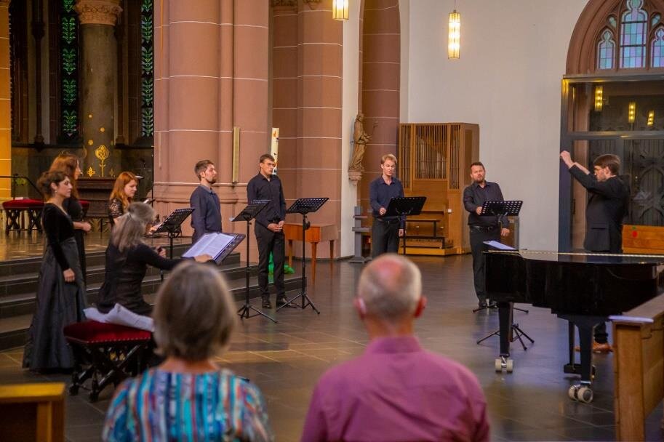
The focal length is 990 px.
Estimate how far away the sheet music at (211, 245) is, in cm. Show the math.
Endpoints: (182, 256), (234, 235)
Real span ≈ 42.2 cm
Span in pixels = √((234 − 182)² + (256 − 235)²) = 56 px
Depth = focal length × real span / span in pixels = 990 × 42.2 / 56 = 746.0 cm
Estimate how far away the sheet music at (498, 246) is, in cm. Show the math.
Endpoints: (483, 242), (516, 249)
Real span ≈ 27.1 cm
Span in pixels = √((516 − 483)² + (249 − 242)²) = 34 px
Depth = focal length × real span / span in pixels = 990 × 27.1 / 34 = 789.1 cm
